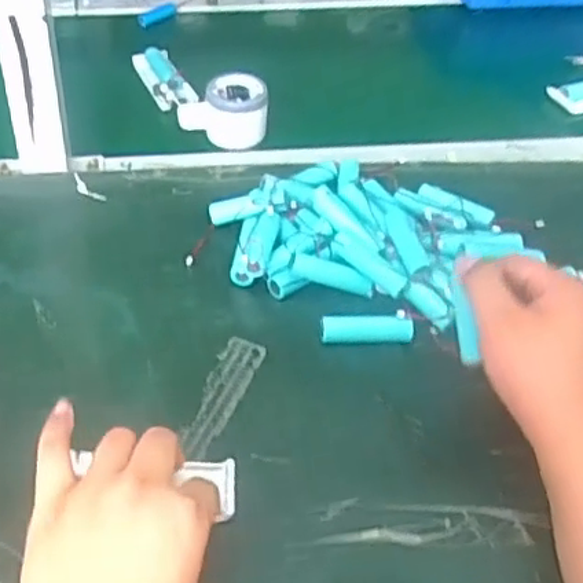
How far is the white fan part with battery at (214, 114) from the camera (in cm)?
79.9
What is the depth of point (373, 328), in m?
0.575
